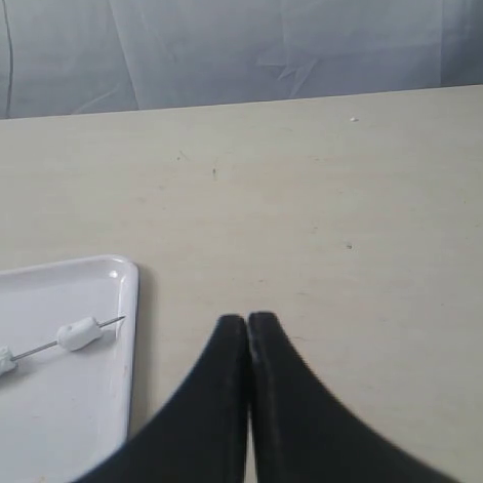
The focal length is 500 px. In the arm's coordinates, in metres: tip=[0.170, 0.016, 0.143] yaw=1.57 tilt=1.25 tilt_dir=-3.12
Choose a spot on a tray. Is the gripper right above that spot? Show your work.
Tray: at (40, 426)
Spot straight below the gripper: below the image
Gap right in the image ~ -0.133 m
Gap up in the image ~ 0.089 m
Image right, in the arm's axes = (cos(yaw), sin(yaw)) = (cos(1.57), sin(1.57)) = (0.001, 1.000)
Image up, in the arm's axes = (-sin(yaw), cos(yaw)) = (-1.000, 0.001)
Move = gap right * image right + gap up * image up = -0.133 * (0.001, 1.000) + 0.089 * (-1.000, 0.001) = (-0.089, -0.133) m
Goal = tip + move = (0.170, 0.016) + (-0.089, -0.133) = (0.081, -0.117) m
Distance to move = sqrt((-0.089)**2 + (-0.133)**2) = 0.160 m
Lined up (within 0.02 m)? 0.160 >= 0.02, so no
